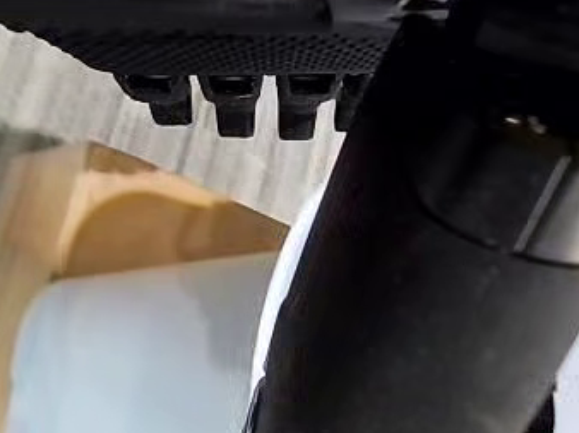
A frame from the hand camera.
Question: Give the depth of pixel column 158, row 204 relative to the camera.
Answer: Depth: 48.0 cm.

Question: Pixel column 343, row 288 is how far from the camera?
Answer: Around 6.7 cm.

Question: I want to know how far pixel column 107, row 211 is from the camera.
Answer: 44.5 cm.

